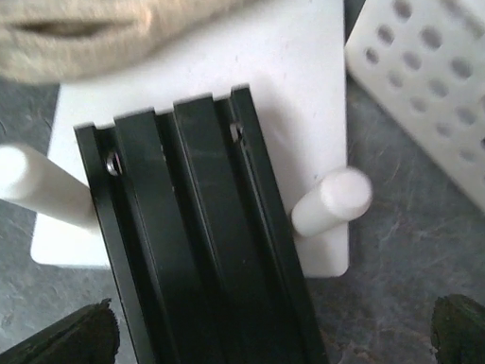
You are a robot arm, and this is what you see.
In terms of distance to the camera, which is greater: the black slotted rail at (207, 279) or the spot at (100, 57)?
My answer is the spot at (100, 57).
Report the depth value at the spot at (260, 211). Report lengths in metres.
Depth: 0.123 m.
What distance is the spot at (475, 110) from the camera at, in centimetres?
Estimated at 12.8 cm.
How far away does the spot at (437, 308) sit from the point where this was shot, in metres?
Close to 0.090 m.
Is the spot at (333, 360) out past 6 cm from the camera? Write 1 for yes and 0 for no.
1
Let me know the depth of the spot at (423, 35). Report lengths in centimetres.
12.6 cm or so.
